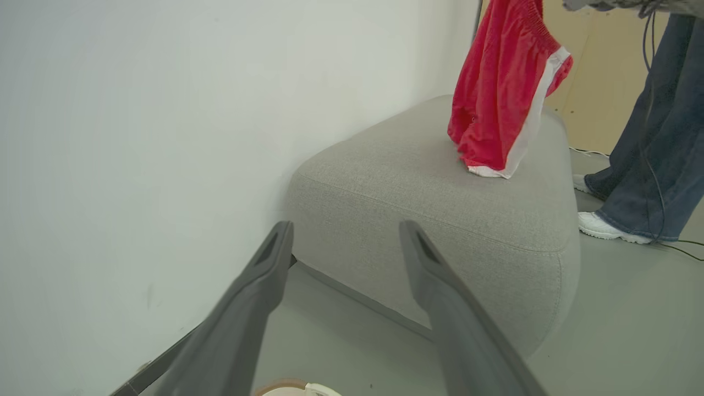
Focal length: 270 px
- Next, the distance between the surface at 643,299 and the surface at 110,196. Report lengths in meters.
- Around 1.138 meters
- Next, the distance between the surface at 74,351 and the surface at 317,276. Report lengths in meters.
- Around 0.449 meters
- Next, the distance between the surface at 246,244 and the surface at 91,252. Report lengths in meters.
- Around 0.271 meters
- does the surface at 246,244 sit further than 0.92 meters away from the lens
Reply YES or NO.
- NO
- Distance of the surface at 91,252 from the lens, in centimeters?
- Around 34.5 centimeters
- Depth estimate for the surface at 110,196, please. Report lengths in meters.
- Around 0.346 meters
